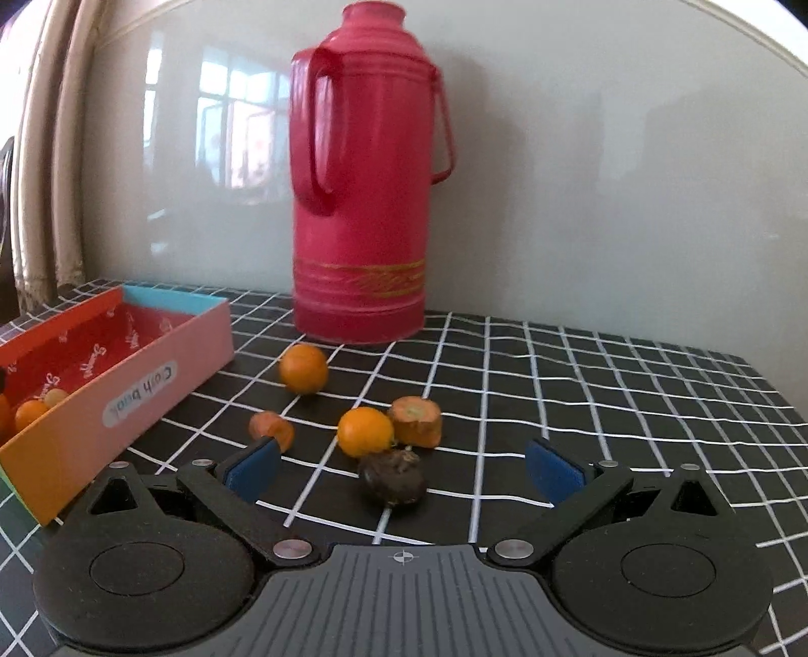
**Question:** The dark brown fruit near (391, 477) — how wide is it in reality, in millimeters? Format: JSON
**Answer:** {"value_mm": 32}

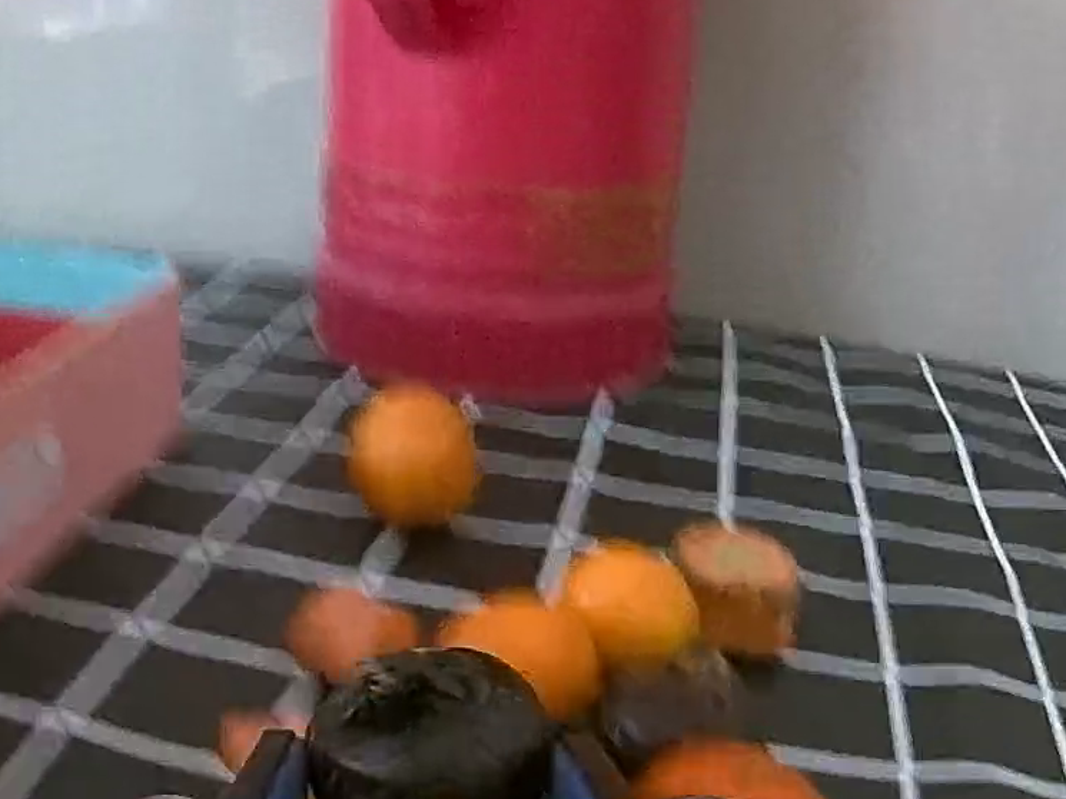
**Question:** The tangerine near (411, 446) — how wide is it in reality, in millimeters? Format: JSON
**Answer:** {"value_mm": 34}

